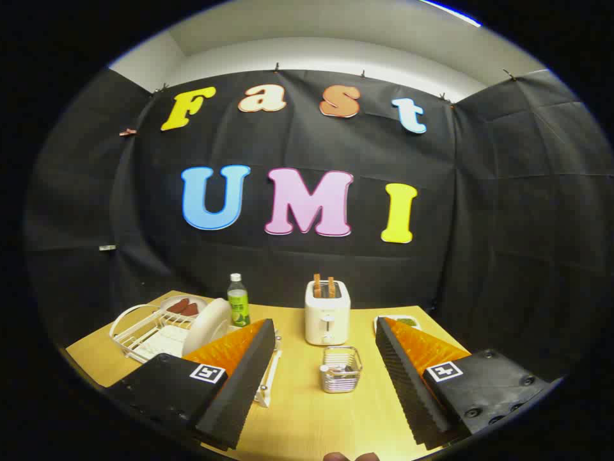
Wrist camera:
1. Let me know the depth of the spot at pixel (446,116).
832 mm.
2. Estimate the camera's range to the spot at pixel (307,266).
843 mm.
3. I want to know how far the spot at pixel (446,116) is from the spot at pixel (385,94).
397 mm.
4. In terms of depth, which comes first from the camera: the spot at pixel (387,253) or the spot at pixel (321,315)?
The spot at pixel (321,315).
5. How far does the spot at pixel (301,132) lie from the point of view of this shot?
817 mm.
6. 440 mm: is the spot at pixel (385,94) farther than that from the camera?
Yes.
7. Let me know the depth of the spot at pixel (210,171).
796 mm.
